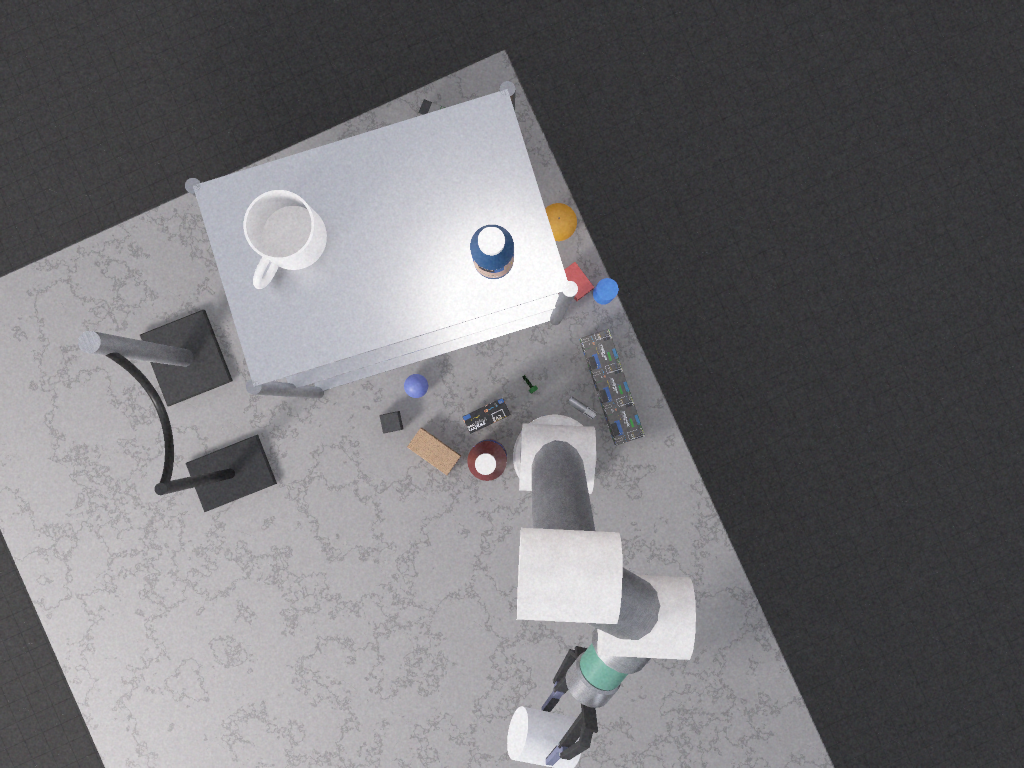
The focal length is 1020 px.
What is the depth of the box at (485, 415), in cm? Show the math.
True size ~ 7.1 cm
Edge pixels: (466, 425), (506, 406)
Size in the image = sqrt((506 - 466)**2 + (425 - 406)**2) = 44 px
Distance = focal length * true size / size in the image = 1020 * 7.1 / 44 = 164.6 cm
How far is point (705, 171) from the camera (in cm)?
243.0
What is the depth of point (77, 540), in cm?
169.0
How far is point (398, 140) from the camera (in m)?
1.28
